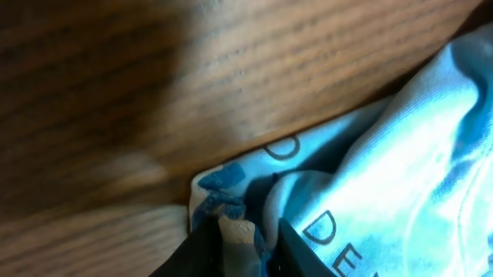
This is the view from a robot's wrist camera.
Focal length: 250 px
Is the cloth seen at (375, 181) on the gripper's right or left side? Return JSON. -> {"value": "right"}
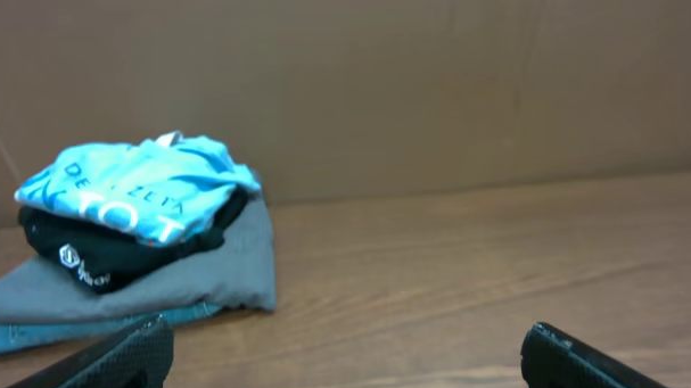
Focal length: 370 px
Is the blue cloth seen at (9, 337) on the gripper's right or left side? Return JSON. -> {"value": "left"}
